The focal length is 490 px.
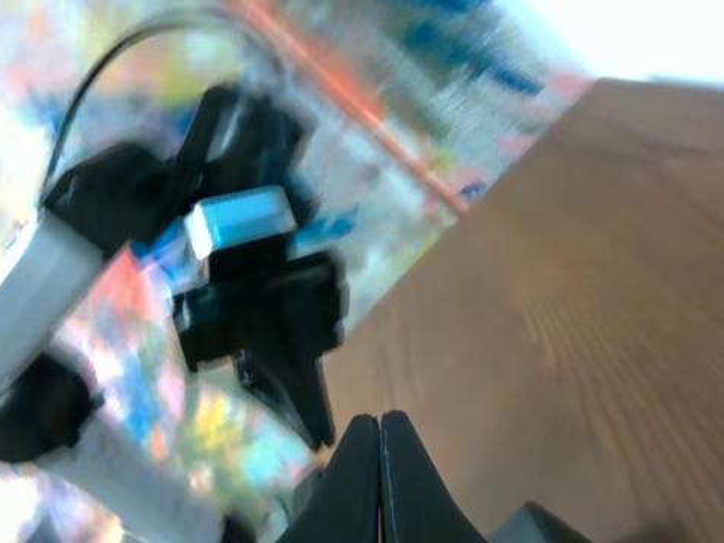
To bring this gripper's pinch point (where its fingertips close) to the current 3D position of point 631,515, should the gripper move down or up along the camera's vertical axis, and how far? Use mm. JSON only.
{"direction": "down", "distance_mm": 147}

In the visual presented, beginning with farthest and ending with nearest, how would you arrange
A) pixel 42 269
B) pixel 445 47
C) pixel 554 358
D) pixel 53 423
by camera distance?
pixel 445 47 > pixel 554 358 > pixel 53 423 > pixel 42 269

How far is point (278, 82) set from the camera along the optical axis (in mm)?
1104

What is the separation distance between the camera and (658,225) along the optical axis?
0.513 m

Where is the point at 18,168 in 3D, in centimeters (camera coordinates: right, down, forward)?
(-82.7, -24.9, 118.7)

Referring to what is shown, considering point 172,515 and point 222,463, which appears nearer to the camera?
point 172,515

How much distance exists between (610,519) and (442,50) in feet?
3.119

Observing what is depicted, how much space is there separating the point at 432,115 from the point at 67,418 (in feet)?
3.051

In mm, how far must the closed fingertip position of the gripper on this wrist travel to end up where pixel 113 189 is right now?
276

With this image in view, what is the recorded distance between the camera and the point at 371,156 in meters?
1.174

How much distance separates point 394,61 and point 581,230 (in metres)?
0.643

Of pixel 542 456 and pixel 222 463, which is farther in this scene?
pixel 222 463

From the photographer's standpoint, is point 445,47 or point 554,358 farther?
point 445,47

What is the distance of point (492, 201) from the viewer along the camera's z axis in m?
0.893

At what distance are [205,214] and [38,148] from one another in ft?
4.002

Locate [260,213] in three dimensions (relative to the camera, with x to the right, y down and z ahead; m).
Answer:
(-0.047, -0.027, 0.226)

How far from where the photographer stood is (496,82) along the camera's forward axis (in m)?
1.058

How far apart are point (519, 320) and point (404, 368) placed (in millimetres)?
233

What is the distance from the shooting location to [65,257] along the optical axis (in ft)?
1.118

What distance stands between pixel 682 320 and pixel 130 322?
1.316 metres

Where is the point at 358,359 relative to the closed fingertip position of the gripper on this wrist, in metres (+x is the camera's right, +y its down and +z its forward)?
(-0.009, 0.137, 0.860)

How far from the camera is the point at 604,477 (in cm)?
39.3

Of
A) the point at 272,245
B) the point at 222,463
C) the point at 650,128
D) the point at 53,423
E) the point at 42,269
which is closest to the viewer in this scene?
the point at 272,245

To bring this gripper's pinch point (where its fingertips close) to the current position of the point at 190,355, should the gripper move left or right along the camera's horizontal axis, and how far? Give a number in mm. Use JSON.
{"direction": "left", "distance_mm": 99}

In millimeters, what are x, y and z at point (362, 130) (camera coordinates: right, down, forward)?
(2, -331, 1148)

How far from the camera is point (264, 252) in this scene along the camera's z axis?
242mm

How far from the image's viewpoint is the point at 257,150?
11.86 inches
